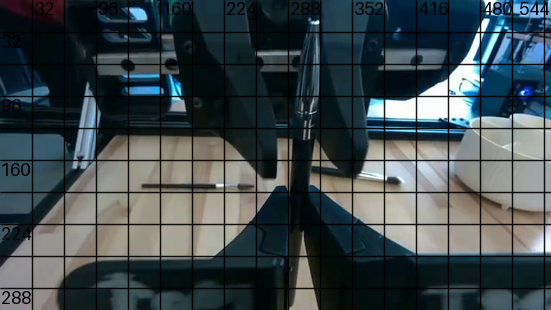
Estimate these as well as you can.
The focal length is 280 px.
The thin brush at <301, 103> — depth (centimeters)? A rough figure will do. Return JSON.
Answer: {"value_cm": 9}
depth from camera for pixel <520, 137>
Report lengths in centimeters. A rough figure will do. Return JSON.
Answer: {"value_cm": 38}
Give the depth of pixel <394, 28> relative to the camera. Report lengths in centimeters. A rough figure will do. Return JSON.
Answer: {"value_cm": 13}
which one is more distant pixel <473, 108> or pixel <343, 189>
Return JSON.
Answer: {"value": "pixel <473, 108>"}
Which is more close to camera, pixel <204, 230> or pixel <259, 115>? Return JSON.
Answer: {"value": "pixel <259, 115>"}
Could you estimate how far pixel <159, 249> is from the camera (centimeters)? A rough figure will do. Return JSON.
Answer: {"value_cm": 30}
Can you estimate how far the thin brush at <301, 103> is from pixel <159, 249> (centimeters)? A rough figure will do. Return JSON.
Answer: {"value_cm": 28}
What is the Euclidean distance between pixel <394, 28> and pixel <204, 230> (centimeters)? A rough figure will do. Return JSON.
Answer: {"value_cm": 29}
